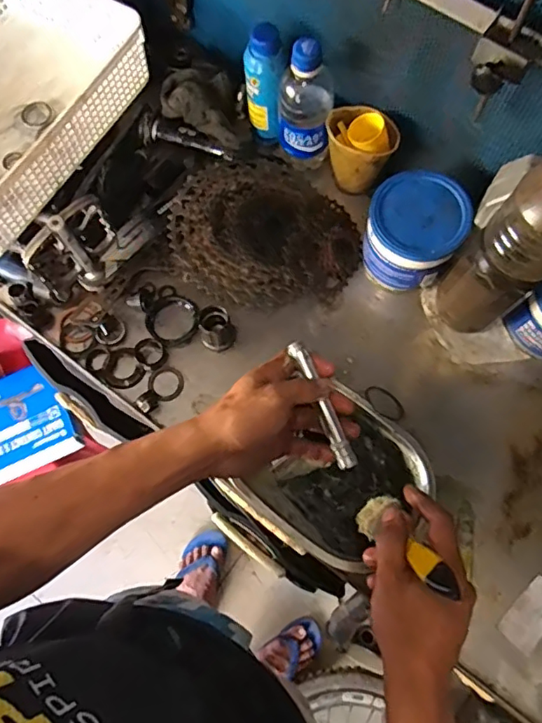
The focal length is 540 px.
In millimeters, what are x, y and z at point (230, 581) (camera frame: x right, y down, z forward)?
(-100, 538, 1327)

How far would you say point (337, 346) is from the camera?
0.632 meters

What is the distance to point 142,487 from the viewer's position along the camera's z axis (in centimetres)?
42.1

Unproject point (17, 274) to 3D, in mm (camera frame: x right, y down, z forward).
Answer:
(-303, -103, 646)

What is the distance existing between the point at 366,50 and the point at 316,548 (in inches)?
19.77

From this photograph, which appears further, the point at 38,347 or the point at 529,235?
the point at 38,347

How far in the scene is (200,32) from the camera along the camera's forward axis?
694 millimetres

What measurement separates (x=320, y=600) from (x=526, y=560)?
83.2cm

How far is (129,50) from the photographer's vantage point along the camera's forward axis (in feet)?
2.009

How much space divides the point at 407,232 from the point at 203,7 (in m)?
0.384

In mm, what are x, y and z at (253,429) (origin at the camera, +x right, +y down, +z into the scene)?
(-14, 54, 434)

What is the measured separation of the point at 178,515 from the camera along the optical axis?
4.500 ft

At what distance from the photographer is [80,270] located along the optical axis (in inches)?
23.26

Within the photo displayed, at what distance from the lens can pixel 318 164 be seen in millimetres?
688

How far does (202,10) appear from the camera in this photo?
2.169 ft

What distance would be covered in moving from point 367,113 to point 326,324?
23.6 centimetres

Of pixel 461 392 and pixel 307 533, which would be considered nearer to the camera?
pixel 307 533

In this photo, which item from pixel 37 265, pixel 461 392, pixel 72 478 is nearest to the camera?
pixel 72 478

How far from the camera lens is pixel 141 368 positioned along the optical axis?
608mm

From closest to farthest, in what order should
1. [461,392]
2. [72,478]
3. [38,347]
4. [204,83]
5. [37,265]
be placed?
[72,478]
[37,265]
[461,392]
[204,83]
[38,347]

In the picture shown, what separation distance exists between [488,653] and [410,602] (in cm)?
17.3

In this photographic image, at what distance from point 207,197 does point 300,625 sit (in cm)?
102.9

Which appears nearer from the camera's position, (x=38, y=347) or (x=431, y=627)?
(x=431, y=627)
